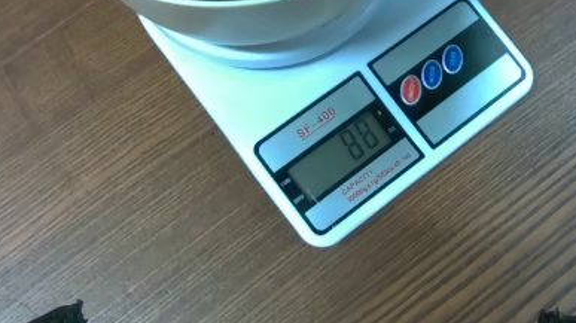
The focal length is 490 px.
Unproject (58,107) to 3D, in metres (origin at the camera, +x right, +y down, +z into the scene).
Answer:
(-0.126, -0.030, 0.277)

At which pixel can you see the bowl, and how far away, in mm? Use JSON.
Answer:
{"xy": [238, 20], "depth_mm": 180}

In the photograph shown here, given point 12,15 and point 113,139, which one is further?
point 12,15

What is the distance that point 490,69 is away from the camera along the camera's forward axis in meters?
0.25

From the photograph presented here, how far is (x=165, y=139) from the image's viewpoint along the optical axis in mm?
268

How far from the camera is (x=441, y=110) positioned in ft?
0.80

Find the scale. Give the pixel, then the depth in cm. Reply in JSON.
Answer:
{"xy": [362, 136], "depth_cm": 24.2}

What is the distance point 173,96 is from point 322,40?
9.2 centimetres

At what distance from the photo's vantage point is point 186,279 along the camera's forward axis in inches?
9.79

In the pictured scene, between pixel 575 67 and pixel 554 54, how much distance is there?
14 mm

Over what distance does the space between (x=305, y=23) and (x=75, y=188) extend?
0.503 feet

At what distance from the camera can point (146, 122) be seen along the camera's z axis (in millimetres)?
271

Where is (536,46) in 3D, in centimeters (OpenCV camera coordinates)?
(14.4, -6.7, 26.9)

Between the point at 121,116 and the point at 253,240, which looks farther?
the point at 121,116

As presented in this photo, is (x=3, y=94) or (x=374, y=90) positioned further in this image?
(x=3, y=94)

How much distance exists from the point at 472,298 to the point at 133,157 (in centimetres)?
19.3

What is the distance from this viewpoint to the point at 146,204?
10.23 inches

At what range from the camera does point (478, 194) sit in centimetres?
25.0

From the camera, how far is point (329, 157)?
0.786ft
